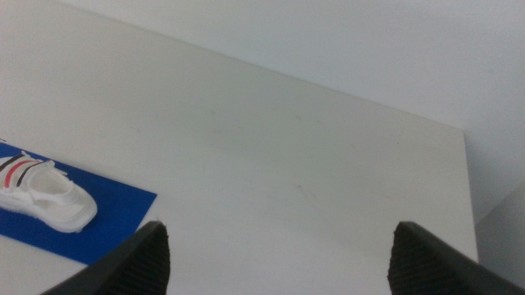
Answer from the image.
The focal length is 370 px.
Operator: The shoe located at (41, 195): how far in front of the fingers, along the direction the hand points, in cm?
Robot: around 22.0 cm
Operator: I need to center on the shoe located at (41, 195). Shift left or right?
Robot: left
